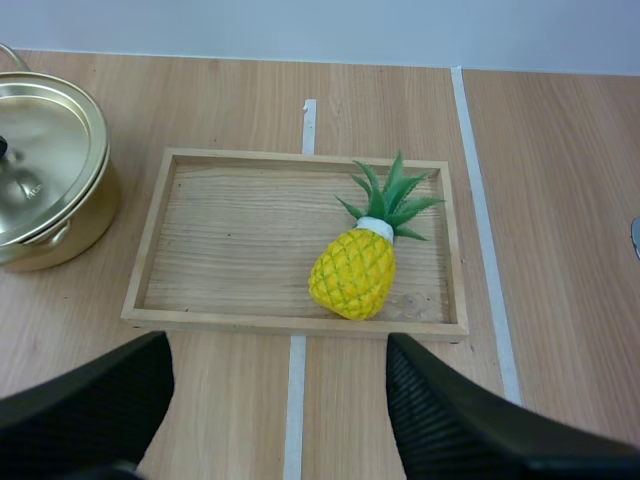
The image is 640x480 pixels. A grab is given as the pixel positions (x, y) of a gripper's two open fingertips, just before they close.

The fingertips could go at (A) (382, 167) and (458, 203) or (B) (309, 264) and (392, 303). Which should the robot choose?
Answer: B

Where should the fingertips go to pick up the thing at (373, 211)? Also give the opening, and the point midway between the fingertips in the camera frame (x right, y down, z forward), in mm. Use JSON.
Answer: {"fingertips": [[323, 211], [413, 265]], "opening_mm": 81, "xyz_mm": [34, -4, 300]}

